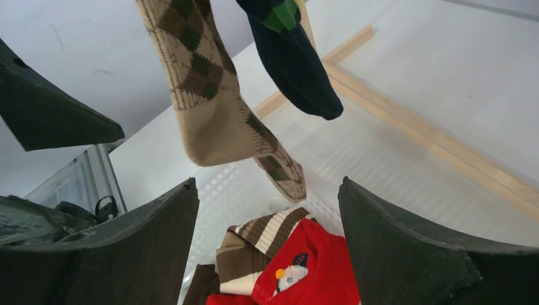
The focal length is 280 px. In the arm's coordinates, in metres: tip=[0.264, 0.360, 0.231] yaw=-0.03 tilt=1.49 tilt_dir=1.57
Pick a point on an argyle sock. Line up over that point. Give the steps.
Argyle sock: at (227, 136)
Spot straight below the gripper: (321, 248)
Error right in the picture ≈ -0.014 m
Error up in the picture ≈ 0.018 m
Picture right, in the arm's axes = (cos(yaw), sin(yaw)) = (cos(-0.03), sin(-0.03)) = (1.000, -0.030)
Picture up, in the arm's axes = (-sin(yaw), cos(yaw)) = (0.030, 1.000)
Move = error right × picture right + error up × picture up = -0.014 × (1.000, -0.030) + 0.018 × (0.030, 1.000) = (-0.013, 0.018) m
Target = tip + move = (0.264, 0.360) + (-0.013, 0.018) = (0.251, 0.378) m
Length of the move = √((-0.013)² + 0.018²) = 0.022 m
Lined up before moving (within 0.02 m)? 0.022 ≥ 0.02, so no
